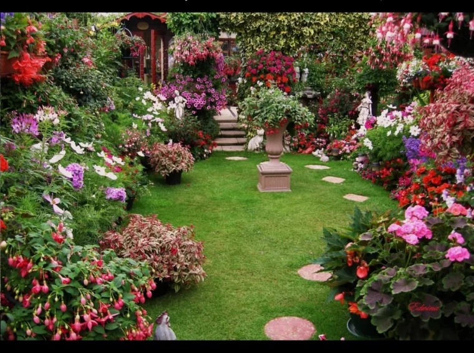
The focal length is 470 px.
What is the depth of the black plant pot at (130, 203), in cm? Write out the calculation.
Edges: (131, 196), (127, 210)
Real size ≈ 19.0 cm
Apparent size = √((131 - 127)² + (210 - 196)²) = 15 px
Depth = focal length × real size / apparent size = 470 × 19.0 / 15 = 595.3 cm
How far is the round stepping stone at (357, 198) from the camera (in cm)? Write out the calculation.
Edges: (343, 195), (366, 200)
Real size ≈ 33.6 cm
Apparent size = √((366 - 343)² + (200 - 195)²) = 24 px
Depth = focal length × real size / apparent size = 470 × 33.6 / 24 = 658.0 cm
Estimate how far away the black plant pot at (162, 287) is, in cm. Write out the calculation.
Edges: (158, 278), (158, 297)
Real size ≈ 15.0 cm
Apparent size = 297 - 278 = 19 px
Depth = focal length × real size / apparent size = 470 × 15.0 / 19 = 371.1 cm
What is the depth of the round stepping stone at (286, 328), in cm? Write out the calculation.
Edges: (264, 328), (315, 328)
Real size ≈ 36.4 cm
Apparent size = 315 - 264 = 51 px
Depth = focal length × real size / apparent size = 470 × 36.4 / 51 = 335.5 cm
